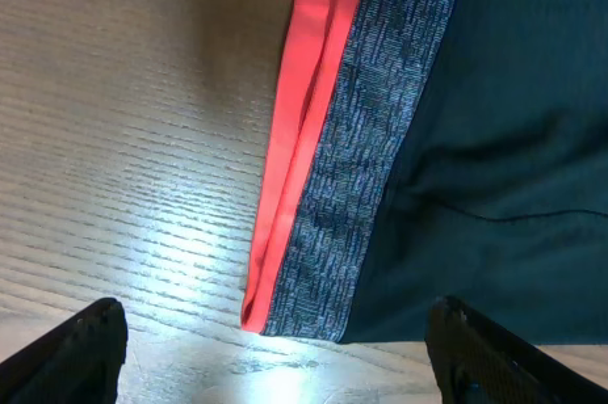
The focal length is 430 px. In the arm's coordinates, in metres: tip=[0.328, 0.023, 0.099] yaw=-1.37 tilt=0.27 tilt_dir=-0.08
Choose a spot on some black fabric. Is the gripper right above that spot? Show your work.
Black fabric: pixel (536, 215)
Going straight down, the gripper lands at: (260, 197)
Offset right in the image ≈ 0.140 m
Offset up in the image ≈ -0.012 m
Image right, in the arm's axes = (cos(yaw), sin(yaw)) = (cos(-1.37), sin(-1.37)) = (0.199, -0.980)
Image up, in the arm's axes = (-sin(yaw), cos(yaw)) = (0.980, 0.199)
Move = offset right × image right + offset up × image up = 0.140 × (0.199, -0.980) + (-0.012) × (0.980, 0.199) = (0.016, -0.140) m
Goal = tip + move = (0.328, 0.023) + (0.016, -0.140) = (0.344, -0.117) m
Length of the move = √(0.016² + (-0.140)²) = 0.141 m
Lined up (within 0.02 m)? 0.141 ≥ 0.02, so no
